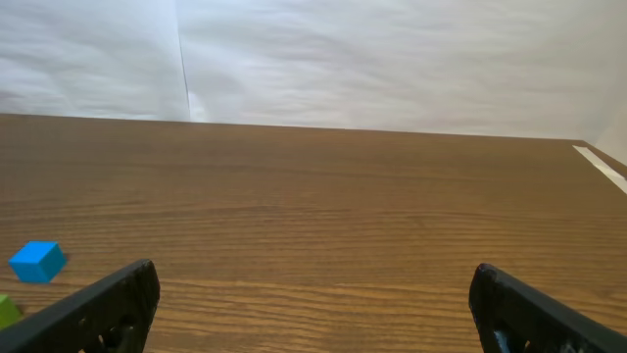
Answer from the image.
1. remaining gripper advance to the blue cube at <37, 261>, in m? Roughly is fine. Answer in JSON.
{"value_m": 0.14}
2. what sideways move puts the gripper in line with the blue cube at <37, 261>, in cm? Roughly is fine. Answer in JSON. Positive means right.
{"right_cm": -25}
